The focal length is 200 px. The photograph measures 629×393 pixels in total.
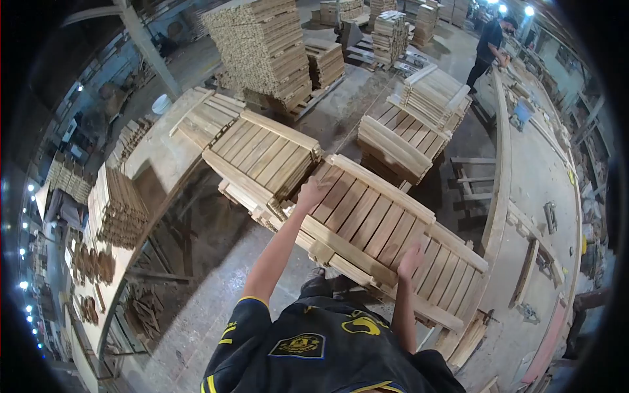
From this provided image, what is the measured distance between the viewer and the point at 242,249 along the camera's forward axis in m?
1.503

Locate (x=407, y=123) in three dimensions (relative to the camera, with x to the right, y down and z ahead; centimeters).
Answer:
(50.1, -43.1, 94.1)

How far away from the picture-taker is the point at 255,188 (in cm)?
66.5

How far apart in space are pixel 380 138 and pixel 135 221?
135.7cm

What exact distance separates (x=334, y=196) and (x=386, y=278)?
0.322 meters

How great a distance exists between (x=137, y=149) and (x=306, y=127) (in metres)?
1.551

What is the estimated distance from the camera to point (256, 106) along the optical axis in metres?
2.021

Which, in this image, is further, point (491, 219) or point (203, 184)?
point (203, 184)

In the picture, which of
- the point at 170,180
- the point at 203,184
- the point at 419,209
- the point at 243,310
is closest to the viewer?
the point at 243,310

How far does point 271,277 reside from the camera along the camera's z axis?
395mm

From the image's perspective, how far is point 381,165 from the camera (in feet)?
3.656

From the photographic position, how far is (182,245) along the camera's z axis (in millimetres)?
1508

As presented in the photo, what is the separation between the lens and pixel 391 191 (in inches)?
25.90

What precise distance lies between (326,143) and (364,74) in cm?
121.9

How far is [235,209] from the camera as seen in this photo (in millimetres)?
1601

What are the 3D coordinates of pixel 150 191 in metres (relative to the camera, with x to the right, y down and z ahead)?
(-0.958, -0.068, 0.891)

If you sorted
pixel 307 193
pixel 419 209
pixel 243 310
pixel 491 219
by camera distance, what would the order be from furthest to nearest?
pixel 491 219 > pixel 419 209 > pixel 307 193 > pixel 243 310

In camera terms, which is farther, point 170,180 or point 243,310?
point 170,180

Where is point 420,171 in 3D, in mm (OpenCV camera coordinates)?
(529, -155, 888)

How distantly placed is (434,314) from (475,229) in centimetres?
133.9

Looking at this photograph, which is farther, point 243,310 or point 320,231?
point 320,231

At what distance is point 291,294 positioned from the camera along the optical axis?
1380 millimetres

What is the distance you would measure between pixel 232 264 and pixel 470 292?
157.6 centimetres
